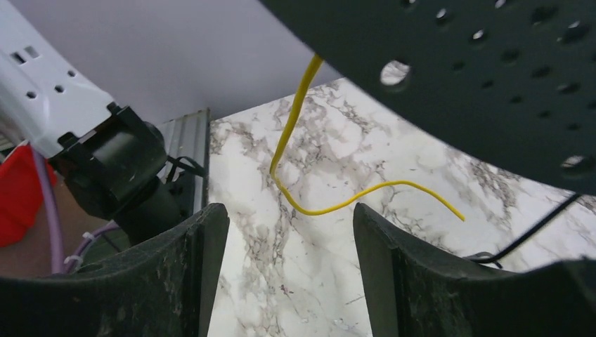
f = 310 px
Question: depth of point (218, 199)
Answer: 38.7 cm.

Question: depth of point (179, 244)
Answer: 9.3 cm.

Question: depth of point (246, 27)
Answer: 51.5 cm.

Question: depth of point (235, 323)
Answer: 25.9 cm.

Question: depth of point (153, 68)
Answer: 52.6 cm.

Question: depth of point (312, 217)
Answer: 32.5 cm.

